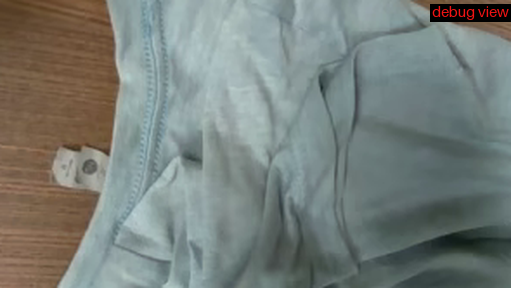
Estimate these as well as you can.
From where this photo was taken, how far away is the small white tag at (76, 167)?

0.245 m.

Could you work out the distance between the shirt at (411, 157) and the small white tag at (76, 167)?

0.157 m.

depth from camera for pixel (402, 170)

0.279 m.

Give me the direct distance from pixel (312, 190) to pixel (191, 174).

0.059 m.

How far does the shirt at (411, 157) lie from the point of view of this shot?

0.279 m.

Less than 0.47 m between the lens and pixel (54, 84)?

Yes.

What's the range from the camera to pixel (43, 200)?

0.246 m.

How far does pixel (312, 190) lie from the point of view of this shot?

0.271 m.

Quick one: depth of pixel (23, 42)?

0.229 m.

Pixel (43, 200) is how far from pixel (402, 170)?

0.166 m.

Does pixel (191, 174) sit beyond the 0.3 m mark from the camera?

No.

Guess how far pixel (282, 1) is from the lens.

0.245 m.

